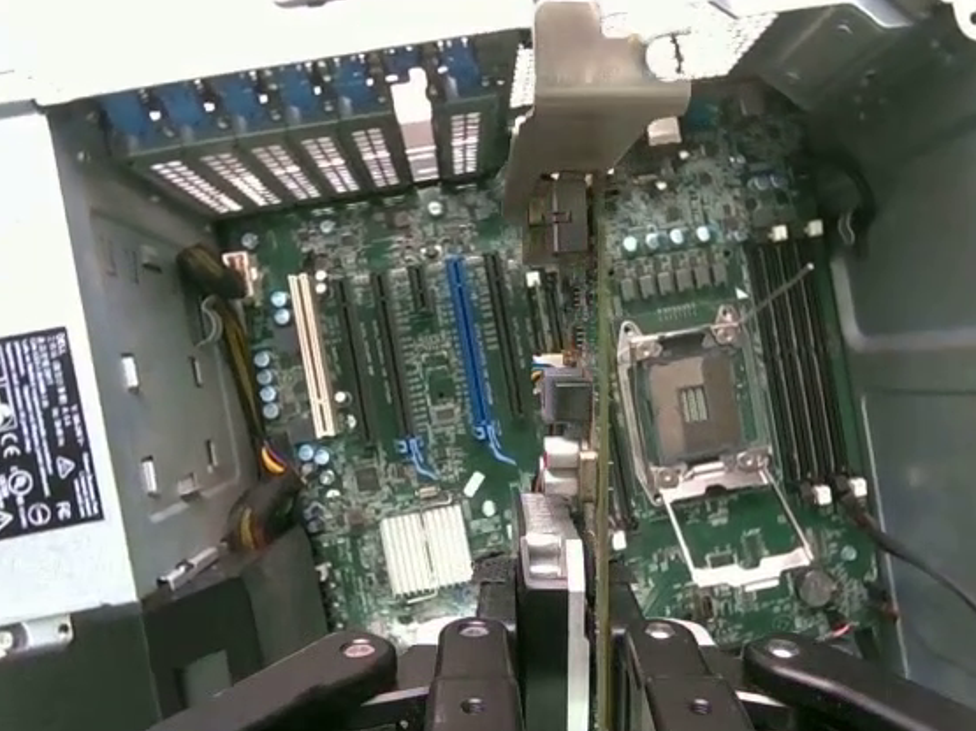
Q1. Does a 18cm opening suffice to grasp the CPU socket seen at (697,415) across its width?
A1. yes

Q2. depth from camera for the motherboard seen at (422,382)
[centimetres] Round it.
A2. In camera coordinates, the motherboard seen at (422,382) has a depth of 38cm.

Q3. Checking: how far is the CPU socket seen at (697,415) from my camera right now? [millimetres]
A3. The CPU socket seen at (697,415) appears at a camera distance of 383mm.

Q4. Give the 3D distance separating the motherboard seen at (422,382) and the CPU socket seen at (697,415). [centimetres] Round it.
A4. The real-world distance between the motherboard seen at (422,382) and the CPU socket seen at (697,415) is approximately 15cm.

